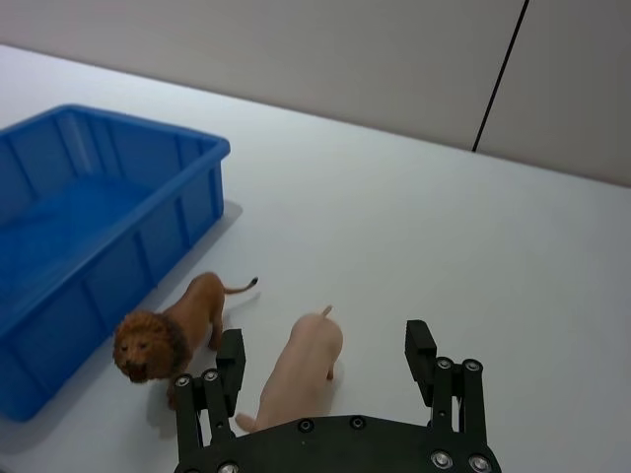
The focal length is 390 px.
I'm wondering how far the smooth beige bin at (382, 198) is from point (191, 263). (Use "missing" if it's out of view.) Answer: missing
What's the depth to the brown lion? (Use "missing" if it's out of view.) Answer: 0.195 m
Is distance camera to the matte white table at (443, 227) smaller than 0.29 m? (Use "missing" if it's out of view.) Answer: no
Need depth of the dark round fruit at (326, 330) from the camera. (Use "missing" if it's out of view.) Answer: missing
